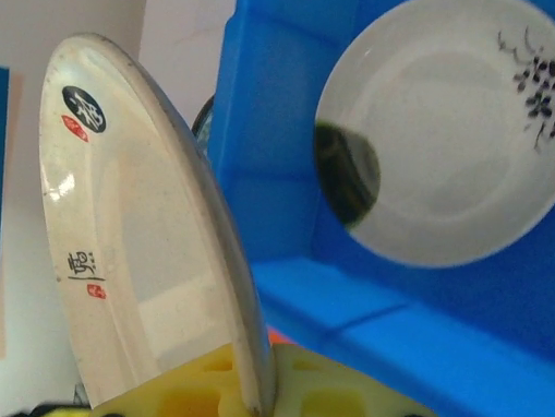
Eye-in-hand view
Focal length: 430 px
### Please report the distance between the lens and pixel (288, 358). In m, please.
0.082

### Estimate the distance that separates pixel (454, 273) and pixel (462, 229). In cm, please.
3.3

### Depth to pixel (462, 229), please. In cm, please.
23.4

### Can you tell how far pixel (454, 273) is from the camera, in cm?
25.3

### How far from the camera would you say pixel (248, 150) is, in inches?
10.6

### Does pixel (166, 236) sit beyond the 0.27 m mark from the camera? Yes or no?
no

